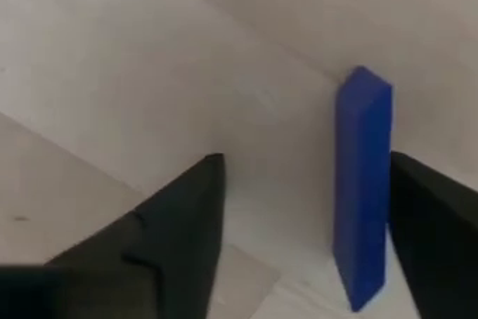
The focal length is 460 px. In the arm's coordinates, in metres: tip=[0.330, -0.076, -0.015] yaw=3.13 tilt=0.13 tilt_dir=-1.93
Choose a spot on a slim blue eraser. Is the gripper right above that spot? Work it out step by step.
Slim blue eraser: at (362, 183)
Spot straight below the gripper: (303, 170)
Offset right in the picture ≈ 0.009 m
Offset up in the picture ≈ 0.005 m, after correcting for the viewing angle (in raw pixels, the point is below the landing spot)
Picture right, in the arm's axes = (cos(yaw), sin(yaw)) = (cos(3.13), sin(3.13)) = (-1.000, 0.012)
Picture up, in the arm's axes = (-sin(yaw), cos(yaw)) = (-0.012, -1.000)
Move = offset right * picture right + offset up * picture up = 0.009 * (-1.000, 0.012) + 0.005 * (-0.012, -1.000) = (-0.009, -0.005) m
Goal = tip + move = (0.330, -0.076) + (-0.009, -0.005) = (0.321, -0.081) m
Length of the move = sqrt((-0.009)^2 + (-0.005)^2) = 0.010 m
Lined up (within 0.02 m)? 0.010 < 0.02, so yes
